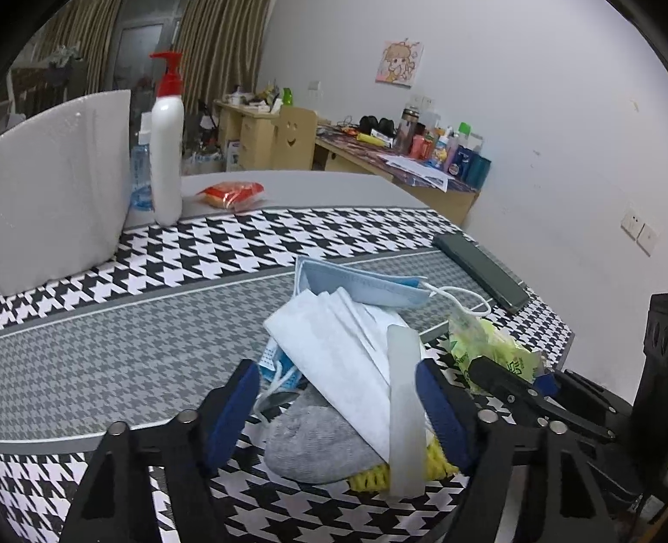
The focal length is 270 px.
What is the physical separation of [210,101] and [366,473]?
12.443 feet

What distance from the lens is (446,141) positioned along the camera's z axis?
98.8 centimetres

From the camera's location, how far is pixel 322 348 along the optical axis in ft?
0.433

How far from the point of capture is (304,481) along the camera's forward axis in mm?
99

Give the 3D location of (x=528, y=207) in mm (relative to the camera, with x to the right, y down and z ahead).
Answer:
(765, -272, 827)

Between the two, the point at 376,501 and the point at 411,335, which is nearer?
the point at 376,501

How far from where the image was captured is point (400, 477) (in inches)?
3.78

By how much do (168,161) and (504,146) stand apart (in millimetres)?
1149

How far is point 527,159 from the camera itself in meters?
0.777

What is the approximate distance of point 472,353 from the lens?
0.156 m

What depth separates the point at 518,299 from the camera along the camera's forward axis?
0.289 meters

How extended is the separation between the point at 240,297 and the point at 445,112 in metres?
1.290

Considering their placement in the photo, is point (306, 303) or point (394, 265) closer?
point (306, 303)

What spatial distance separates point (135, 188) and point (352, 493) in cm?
38.5

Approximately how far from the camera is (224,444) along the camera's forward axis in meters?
0.065

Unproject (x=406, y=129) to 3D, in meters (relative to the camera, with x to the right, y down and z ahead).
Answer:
(0.324, -0.646, 1.047)

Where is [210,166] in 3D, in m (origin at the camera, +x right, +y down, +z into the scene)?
(-1.098, -0.959, 2.067)

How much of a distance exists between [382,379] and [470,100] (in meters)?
1.279

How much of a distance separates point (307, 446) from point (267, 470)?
29 millimetres

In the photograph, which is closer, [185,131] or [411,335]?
[411,335]

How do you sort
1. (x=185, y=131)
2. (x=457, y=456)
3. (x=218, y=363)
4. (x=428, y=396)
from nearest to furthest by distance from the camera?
(x=457, y=456) → (x=428, y=396) → (x=218, y=363) → (x=185, y=131)

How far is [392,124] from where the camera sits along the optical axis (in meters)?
1.193

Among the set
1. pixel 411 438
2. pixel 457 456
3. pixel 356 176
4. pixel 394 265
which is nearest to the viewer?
pixel 457 456
